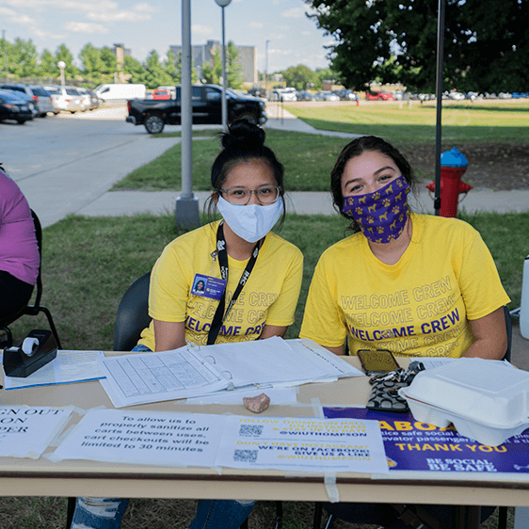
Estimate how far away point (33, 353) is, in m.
1.77
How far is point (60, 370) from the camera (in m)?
1.83
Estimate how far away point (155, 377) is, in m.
1.78
